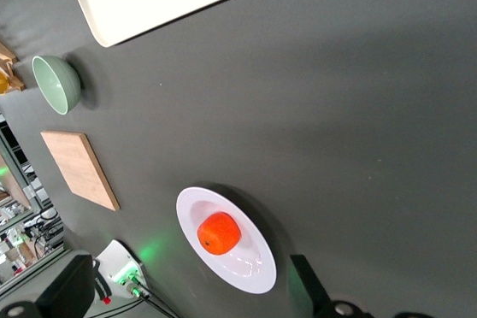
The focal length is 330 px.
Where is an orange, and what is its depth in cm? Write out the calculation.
Position in the image: (219, 233)
Edges: (205, 220), (232, 247)
Span in pixels = sqrt((232 - 205)^2 + (247 - 220)^2) = 38 px
True span ≈ 6.3 cm
Distance = focal length * true span / span in pixels = 330 * 6.3 / 38 = 54.7 cm
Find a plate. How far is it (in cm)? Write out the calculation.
Position in the image: (248, 267)
Edges: (182, 191), (270, 288)
Span in pixels = sqrt((270 - 182)^2 + (288 - 191)^2) = 131 px
True span ≈ 21.5 cm
Distance = focal length * true span / span in pixels = 330 * 21.5 / 131 = 54.2 cm
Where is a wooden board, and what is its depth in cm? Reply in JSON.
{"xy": [71, 150], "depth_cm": 95.9}
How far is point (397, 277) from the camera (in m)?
0.39
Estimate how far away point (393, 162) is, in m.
0.33
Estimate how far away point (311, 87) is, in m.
0.35
